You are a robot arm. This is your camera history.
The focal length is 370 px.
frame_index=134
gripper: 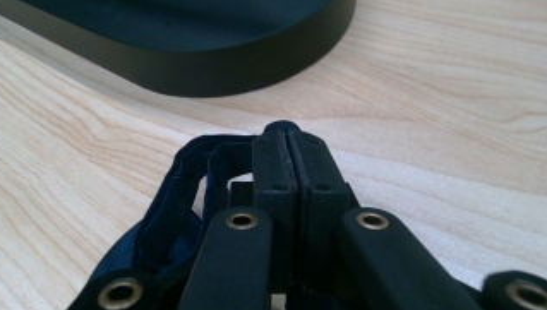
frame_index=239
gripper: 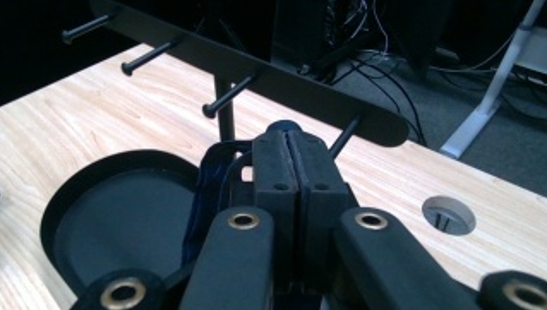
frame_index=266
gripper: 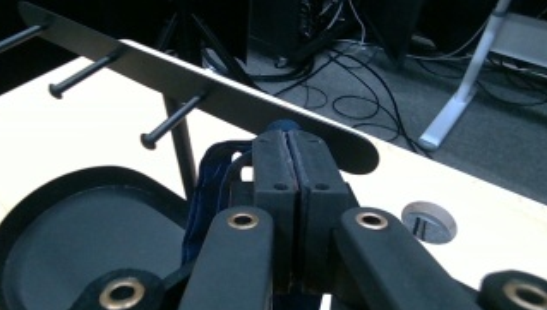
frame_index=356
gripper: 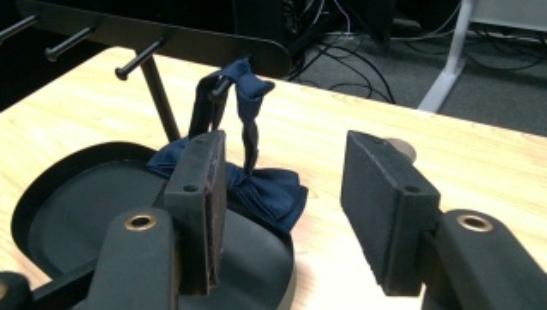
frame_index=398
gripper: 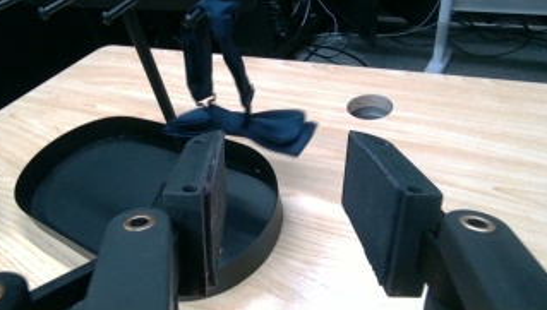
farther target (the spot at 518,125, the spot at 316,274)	The spot at 518,125.
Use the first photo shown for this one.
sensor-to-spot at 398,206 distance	14 cm.
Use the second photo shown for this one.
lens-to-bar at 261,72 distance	21 cm.
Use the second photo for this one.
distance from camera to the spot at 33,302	30 cm.
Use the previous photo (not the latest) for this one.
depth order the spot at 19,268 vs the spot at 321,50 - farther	The spot at 321,50.
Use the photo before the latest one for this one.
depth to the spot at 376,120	44 cm.
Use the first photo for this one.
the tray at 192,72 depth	16 cm.
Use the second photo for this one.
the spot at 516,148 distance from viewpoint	144 cm.
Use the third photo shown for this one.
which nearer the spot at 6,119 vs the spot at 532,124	The spot at 6,119.
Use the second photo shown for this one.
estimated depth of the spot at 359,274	6 cm.
